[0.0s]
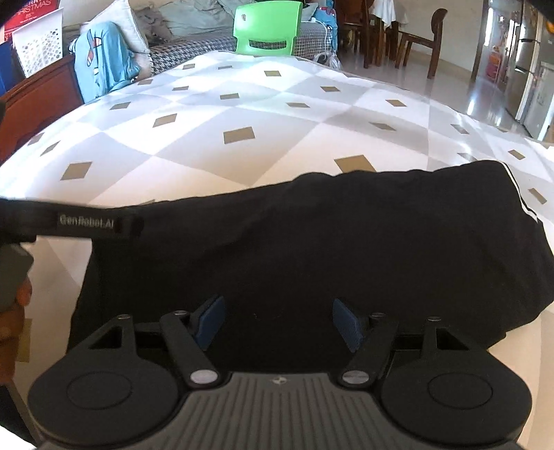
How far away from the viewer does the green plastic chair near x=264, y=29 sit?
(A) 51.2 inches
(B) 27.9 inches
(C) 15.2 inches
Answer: (B) 27.9 inches
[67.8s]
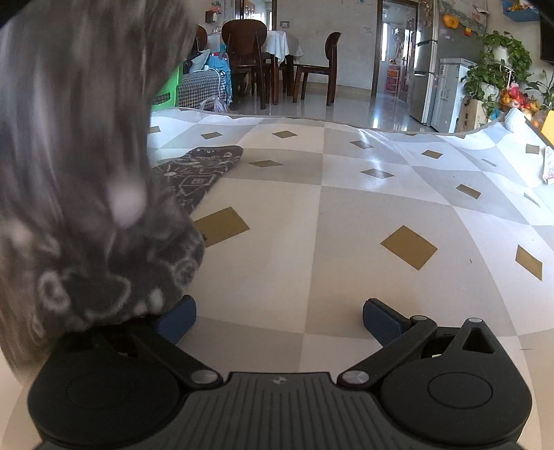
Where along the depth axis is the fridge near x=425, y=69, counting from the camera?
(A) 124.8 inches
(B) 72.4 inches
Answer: (B) 72.4 inches
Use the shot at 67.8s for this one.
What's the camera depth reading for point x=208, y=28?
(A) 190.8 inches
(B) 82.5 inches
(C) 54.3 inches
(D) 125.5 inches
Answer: (B) 82.5 inches
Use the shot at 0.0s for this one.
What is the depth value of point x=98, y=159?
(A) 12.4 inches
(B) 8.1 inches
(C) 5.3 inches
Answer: (A) 12.4 inches
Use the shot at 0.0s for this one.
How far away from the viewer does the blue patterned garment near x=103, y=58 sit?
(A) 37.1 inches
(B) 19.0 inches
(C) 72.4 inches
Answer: (B) 19.0 inches
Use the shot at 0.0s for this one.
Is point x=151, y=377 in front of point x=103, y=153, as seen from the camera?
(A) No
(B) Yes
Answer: (B) Yes
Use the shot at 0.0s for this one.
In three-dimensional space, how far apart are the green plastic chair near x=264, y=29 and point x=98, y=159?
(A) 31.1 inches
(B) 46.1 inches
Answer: (A) 31.1 inches
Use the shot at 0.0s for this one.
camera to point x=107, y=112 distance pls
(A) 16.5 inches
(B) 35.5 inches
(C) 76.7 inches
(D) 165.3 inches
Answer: (A) 16.5 inches
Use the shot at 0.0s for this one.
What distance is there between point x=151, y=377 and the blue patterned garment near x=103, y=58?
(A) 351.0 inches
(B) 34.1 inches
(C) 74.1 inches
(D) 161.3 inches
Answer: (B) 34.1 inches
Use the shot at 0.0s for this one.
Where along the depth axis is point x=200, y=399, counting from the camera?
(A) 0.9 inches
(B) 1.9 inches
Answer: (B) 1.9 inches
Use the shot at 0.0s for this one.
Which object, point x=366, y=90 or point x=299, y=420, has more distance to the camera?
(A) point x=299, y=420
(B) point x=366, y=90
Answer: (B) point x=366, y=90
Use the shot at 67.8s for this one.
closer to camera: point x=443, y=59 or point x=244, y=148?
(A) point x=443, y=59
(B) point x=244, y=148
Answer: (B) point x=244, y=148
